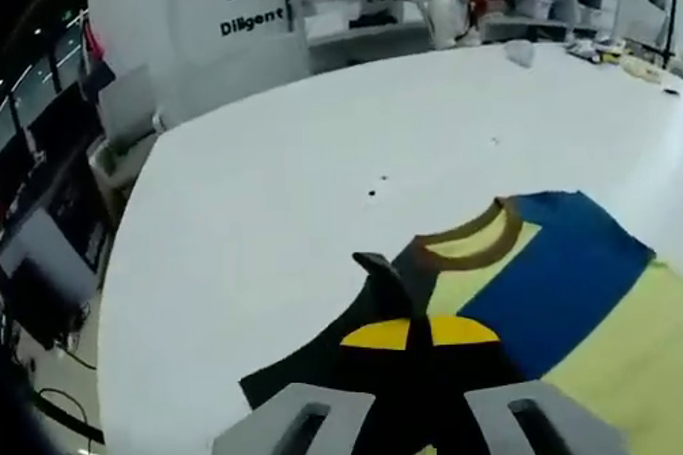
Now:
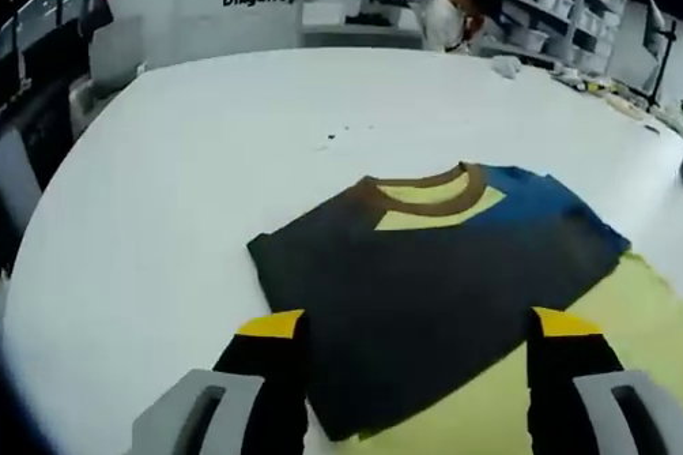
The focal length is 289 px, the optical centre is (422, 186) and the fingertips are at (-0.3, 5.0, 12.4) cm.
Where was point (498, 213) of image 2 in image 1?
[535, 248]
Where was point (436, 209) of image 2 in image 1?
[481, 258]
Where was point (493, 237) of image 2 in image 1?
[533, 277]
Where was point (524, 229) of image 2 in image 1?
[559, 261]
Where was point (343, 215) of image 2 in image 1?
[403, 282]
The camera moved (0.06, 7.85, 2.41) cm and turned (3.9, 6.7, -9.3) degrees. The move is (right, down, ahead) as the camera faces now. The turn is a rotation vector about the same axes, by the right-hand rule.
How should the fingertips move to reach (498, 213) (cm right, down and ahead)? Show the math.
Same point in image 1: (535, 248)
Lens distortion: too large to triangulate
Depth by eye: about 27.2 cm
Right of the camera: about 7.4 cm
Down from the camera: about 2.6 cm
From the fingertips = (right, down, depth) - fingertips = (7.4, 2.6, 27.2) - (-0.3, 5.0, 12.4) = (7.7, -2.4, 14.8) cm
Would the fingertips close on that exact spot? no
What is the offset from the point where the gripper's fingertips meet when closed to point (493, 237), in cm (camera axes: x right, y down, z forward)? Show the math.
Same point in image 1: (533, 277)
Lens distortion: too large to triangulate
Depth by eye: about 24.2 cm
Right of the camera: about 6.2 cm
Down from the camera: about 4.4 cm
From the fingertips = (right, down, depth) - fingertips = (6.2, 4.4, 24.2) - (-0.3, 5.0, 12.4) = (6.5, -0.6, 11.8) cm
Would the fingertips close on that exact spot? no
